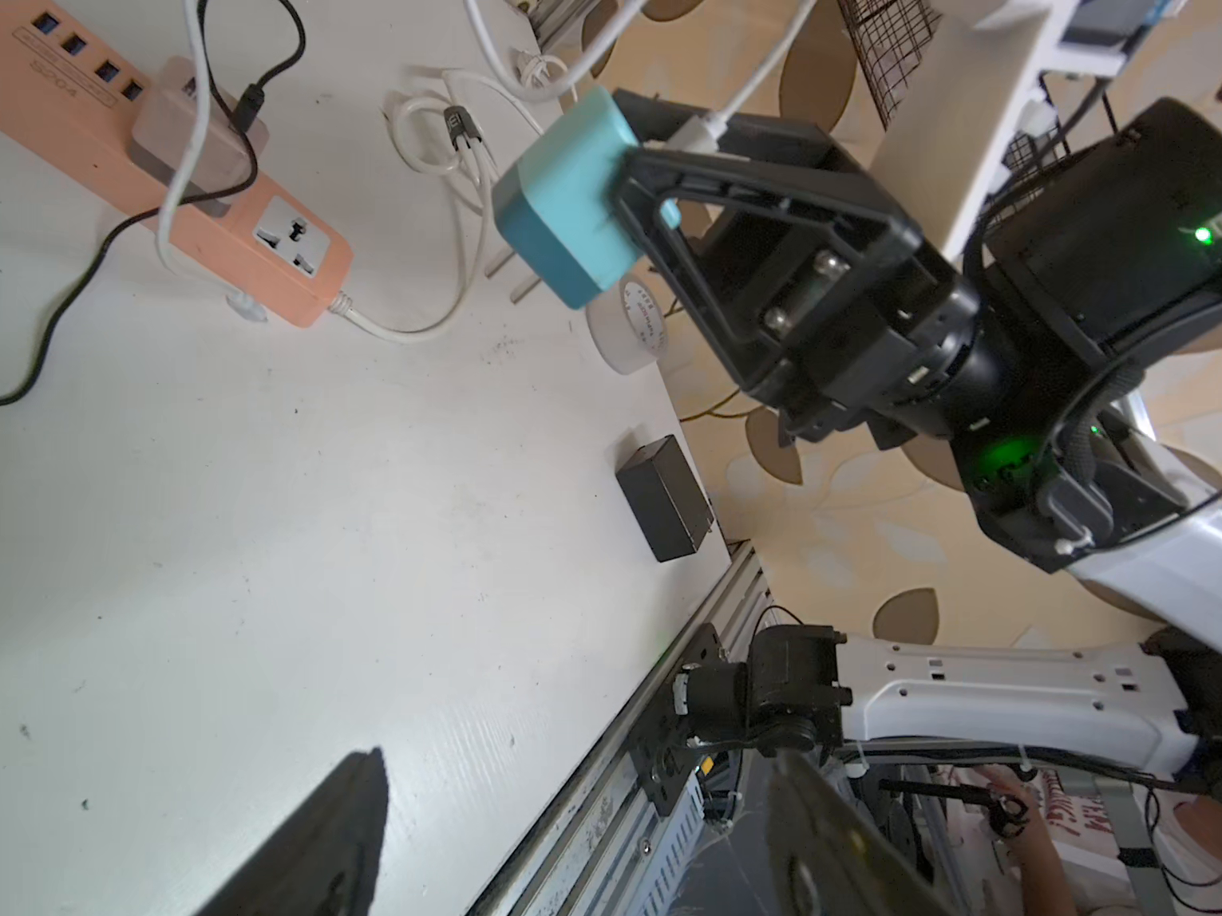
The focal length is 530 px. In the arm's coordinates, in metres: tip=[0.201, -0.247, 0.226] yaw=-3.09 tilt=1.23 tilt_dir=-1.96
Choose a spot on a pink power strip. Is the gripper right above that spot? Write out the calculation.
Pink power strip: pixel (33, 71)
Spot straight below the gripper: (162, 807)
Gap right in the picture ~ -0.145 m
Gap up in the picture ~ 0.244 m
Picture right, in the arm's axes = (cos(yaw), sin(yaw)) = (cos(-3.09), sin(-3.09)) = (-0.999, -0.052)
Picture up, in the arm's axes = (-sin(yaw), cos(yaw)) = (0.052, -0.999)
Move = gap right * picture right + gap up * picture up = -0.145 * (-0.999, -0.052) + 0.244 * (0.052, -0.999) = (0.158, -0.236) m
Goal = tip + move = (0.201, -0.247) + (0.158, -0.236) = (0.359, -0.483) m
Distance to move = sqrt(0.158**2 + (-0.236)**2) = 0.284 m
Lined up (within 0.02 m)? 0.284 >= 0.02, so no
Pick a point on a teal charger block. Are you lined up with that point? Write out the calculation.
Teal charger block: pixel (555, 221)
Spot straight below the gripper: (162, 807)
Gap right in the picture ~ -0.009 m, after correcting for the viewing angle (in raw pixels, the point is right of the landing spot)
Gap up in the picture ~ 0.141 m
Picture right, in the arm's axes = (cos(yaw), sin(yaw)) = (cos(-3.09), sin(-3.09)) = (-0.999, -0.052)
Picture up, in the arm's axes = (-sin(yaw), cos(yaw)) = (0.052, -0.999)
Move = gap right * picture right + gap up * picture up = -0.009 * (-0.999, -0.052) + 0.141 * (0.052, -0.999) = (0.016, -0.140) m
Goal = tip + move = (0.201, -0.247) + (0.016, -0.140) = (0.217, -0.387) m
Distance to move = sqrt(0.016**2 + (-0.140)**2) = 0.141 m
Lined up (within 0.02 m)? 0.141 >= 0.02, so no
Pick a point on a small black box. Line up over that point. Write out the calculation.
Small black box: pixel (656, 480)
Spot straight below the gripper: (162, 807)
Gap right in the picture ~ 0.306 m
Gap up in the picture ~ 0.259 m
Picture right, in the arm's axes = (cos(yaw), sin(yaw)) = (cos(-3.09), sin(-3.09)) = (-0.999, -0.052)
Picture up, in the arm's axes = (-sin(yaw), cos(yaw)) = (0.052, -0.999)
Move = gap right * picture right + gap up * picture up = 0.306 * (-0.999, -0.052) + 0.259 * (0.052, -0.999) = (-0.292, -0.275) m
Goal = tip + move = (0.201, -0.247) + (-0.292, -0.275) = (-0.091, -0.522) m
Distance to move = sqrt((-0.292)**2 + (-0.275)**2) = 0.401 m
Lined up already (within 0.02 m)? 0.401 >= 0.02, so no
